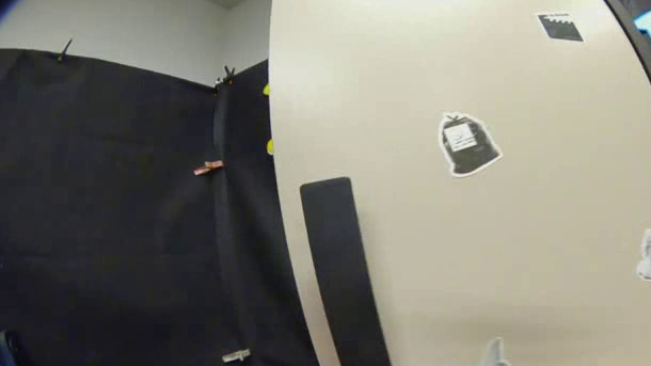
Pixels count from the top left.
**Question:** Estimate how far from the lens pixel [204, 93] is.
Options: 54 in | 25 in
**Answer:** 54 in

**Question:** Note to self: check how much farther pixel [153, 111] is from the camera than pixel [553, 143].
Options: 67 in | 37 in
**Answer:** 37 in

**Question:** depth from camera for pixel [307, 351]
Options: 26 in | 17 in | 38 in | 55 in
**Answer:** 38 in

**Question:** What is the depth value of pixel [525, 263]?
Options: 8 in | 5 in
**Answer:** 8 in

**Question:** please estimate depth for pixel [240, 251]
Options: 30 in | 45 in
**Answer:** 45 in

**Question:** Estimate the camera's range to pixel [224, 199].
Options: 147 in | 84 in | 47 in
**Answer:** 47 in

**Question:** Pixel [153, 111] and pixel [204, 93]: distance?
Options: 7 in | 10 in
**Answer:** 10 in

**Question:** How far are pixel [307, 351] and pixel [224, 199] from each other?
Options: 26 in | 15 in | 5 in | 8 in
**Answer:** 26 in

